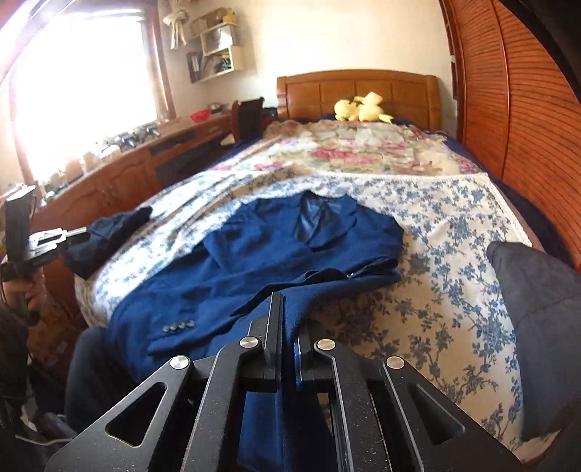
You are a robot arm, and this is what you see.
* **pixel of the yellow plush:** (361, 107)
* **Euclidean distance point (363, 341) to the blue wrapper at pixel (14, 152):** Not visible
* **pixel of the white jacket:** Not in this picture
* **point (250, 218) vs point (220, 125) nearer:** Point (250, 218)
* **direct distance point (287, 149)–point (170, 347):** 47 inches
